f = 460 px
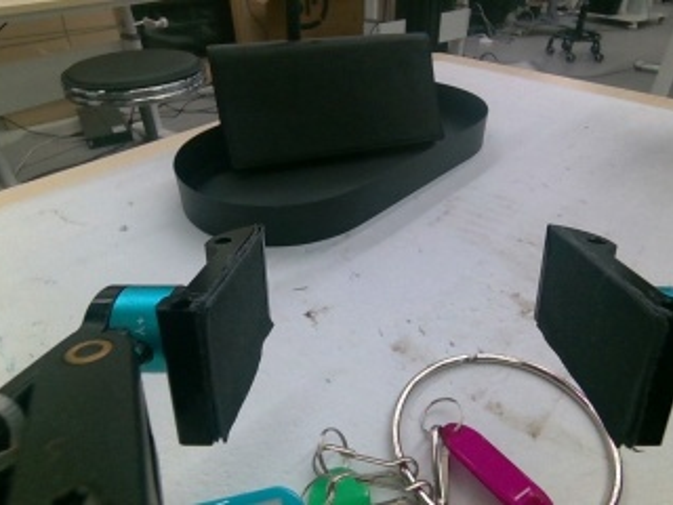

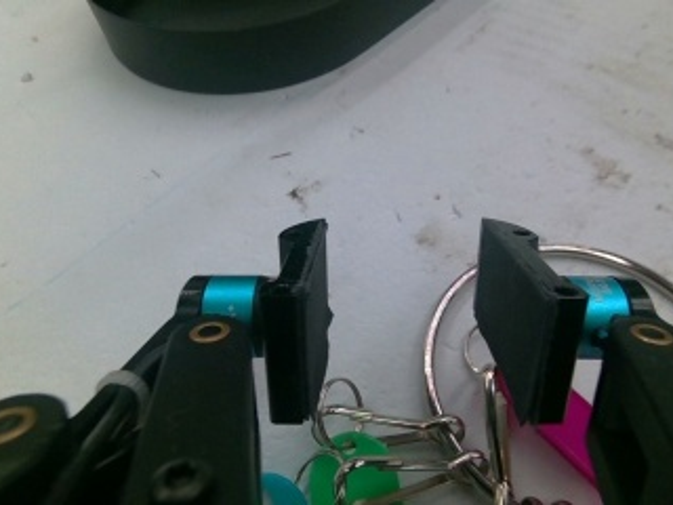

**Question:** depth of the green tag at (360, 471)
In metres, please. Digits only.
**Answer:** 0.108

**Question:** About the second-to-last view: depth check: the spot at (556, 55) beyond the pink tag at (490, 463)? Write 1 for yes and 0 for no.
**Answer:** 1

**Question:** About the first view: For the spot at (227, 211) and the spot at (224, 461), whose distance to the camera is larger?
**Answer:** spot at (227, 211)

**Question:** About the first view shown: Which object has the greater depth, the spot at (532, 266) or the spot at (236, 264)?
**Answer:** spot at (532, 266)

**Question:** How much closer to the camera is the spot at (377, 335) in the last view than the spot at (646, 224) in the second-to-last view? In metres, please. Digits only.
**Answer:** 0.166

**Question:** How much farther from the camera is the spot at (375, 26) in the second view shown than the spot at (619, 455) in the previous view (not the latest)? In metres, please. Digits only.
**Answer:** 0.043

